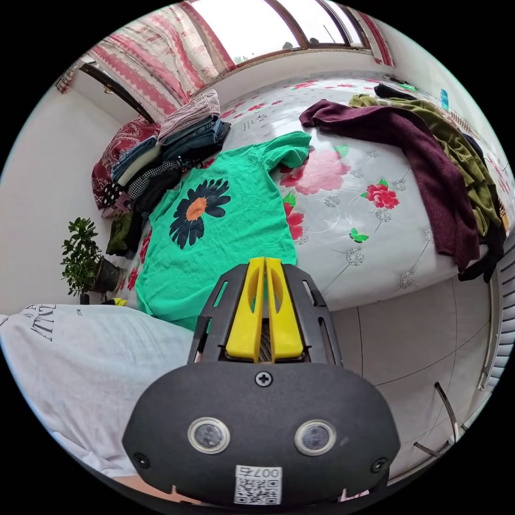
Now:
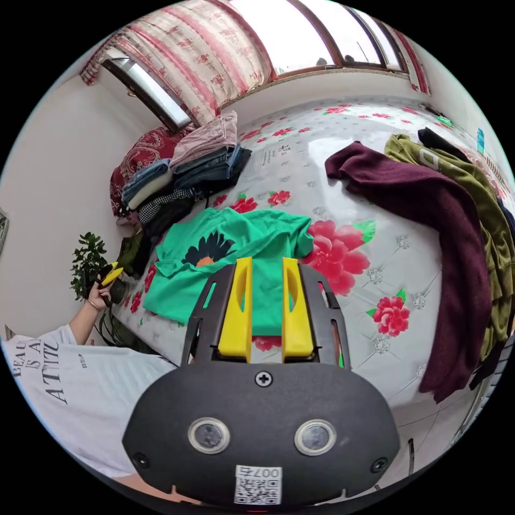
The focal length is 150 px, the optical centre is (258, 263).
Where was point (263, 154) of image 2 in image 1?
[242, 124]
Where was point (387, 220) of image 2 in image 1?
[356, 144]
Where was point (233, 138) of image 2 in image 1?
[216, 108]
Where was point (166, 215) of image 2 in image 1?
[155, 188]
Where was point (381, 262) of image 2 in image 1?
[359, 166]
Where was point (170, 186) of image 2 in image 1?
[158, 159]
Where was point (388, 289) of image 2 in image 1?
[371, 180]
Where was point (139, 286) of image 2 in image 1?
[134, 262]
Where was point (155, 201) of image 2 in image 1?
[145, 174]
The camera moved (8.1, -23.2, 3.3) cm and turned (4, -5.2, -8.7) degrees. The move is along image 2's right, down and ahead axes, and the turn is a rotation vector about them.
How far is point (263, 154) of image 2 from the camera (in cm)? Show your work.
Same point in image 1: (242, 124)
Lens distortion: too large to triangulate
Depth ~ 88.8 cm
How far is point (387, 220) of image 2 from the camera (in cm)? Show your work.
Same point in image 1: (356, 144)
Lens distortion: too large to triangulate
Depth ~ 34.6 cm
